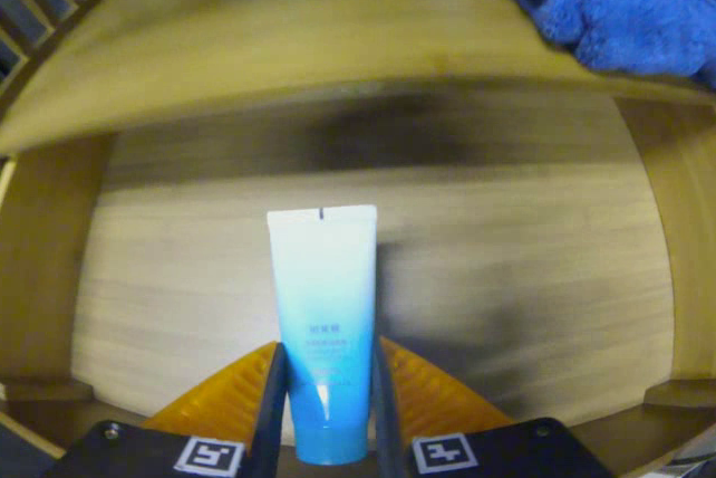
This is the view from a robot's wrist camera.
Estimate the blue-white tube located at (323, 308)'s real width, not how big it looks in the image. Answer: 3.5 cm
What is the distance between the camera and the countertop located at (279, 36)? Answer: 17.8 cm
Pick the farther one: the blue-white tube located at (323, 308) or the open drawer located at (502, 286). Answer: The open drawer
